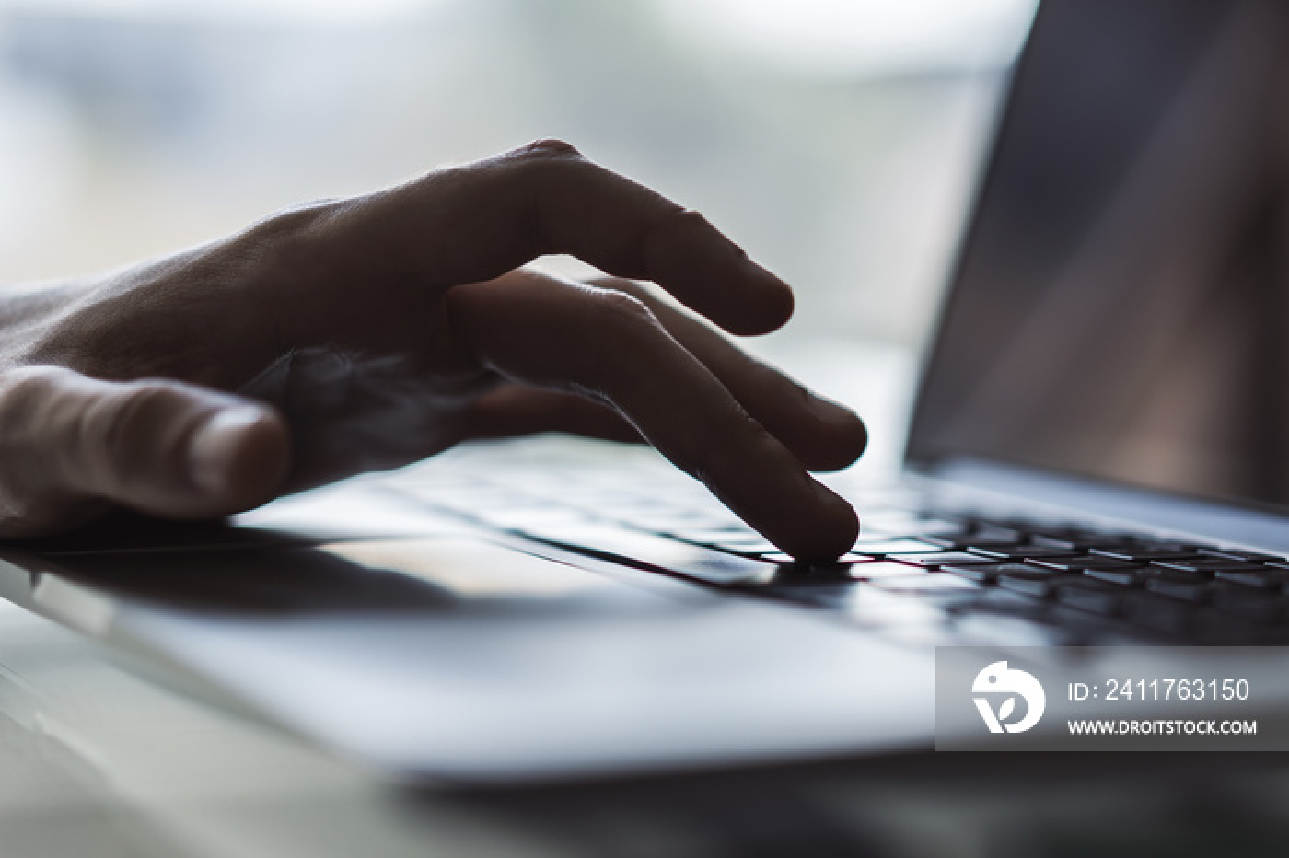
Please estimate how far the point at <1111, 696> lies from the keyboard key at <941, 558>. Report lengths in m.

Around 0.073 m

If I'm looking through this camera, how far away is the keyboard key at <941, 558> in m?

Around 0.265 m

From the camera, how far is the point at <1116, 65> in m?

Around 0.358 m

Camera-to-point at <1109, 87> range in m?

Around 0.358 m

